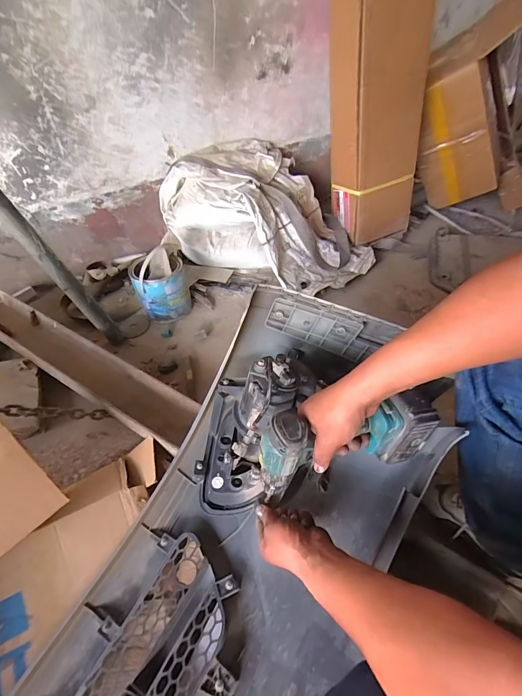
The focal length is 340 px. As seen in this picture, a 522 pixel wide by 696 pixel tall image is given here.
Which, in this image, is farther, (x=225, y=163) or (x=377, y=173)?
(x=377, y=173)

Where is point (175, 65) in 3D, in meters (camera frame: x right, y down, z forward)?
(-0.262, -0.861, 1.099)

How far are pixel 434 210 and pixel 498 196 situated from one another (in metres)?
0.224

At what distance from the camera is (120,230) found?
1.275m

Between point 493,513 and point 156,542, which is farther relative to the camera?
point 156,542

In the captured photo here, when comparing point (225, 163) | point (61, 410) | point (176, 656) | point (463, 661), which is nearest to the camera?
point (463, 661)

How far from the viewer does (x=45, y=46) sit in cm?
94.1

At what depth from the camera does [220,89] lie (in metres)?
1.187

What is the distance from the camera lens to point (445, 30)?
1.138m

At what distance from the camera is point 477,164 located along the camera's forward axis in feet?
4.183

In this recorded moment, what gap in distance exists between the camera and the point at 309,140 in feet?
4.684

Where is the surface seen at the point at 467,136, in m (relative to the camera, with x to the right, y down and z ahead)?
(0.703, -0.713, 1.191)

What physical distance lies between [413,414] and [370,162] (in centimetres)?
119.3

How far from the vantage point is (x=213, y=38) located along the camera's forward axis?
1125 millimetres

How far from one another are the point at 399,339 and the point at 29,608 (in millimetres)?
742

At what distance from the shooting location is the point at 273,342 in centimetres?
66.2

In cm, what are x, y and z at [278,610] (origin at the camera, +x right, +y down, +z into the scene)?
(2.8, 41.5, 51.8)

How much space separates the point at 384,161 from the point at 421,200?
8.24 inches

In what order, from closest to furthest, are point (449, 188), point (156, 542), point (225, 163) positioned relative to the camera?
point (156, 542)
point (225, 163)
point (449, 188)

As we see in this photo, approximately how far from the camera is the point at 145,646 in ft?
1.713

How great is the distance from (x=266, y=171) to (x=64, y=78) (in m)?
0.617

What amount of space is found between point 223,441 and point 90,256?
100.0 centimetres

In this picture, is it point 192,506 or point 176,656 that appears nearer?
point 176,656
